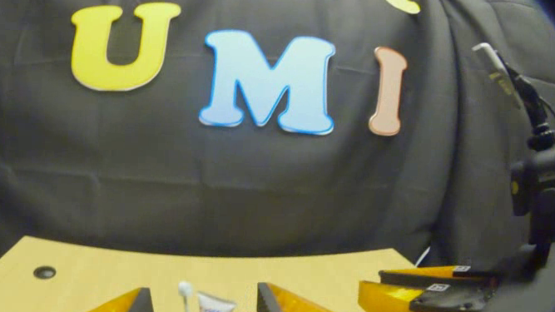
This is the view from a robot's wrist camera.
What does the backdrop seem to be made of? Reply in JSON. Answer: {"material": "fabric"}
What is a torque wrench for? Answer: It tightens bolts and nuts to a chosen torque.
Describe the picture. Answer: A gripper's camera looks across a light wood-coloured table towards a dark cloth backdrop decorated with big colourful letters, with another orange and black gripper at the right.
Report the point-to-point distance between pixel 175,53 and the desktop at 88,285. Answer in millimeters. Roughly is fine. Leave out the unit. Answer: 874
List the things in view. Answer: There are large colourful letters on a dark curtain, a light tabletop with small pale items on it, orange and black gripper fingers, and a black device with a cable on the right.
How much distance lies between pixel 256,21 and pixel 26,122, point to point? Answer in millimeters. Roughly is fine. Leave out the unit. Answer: 990
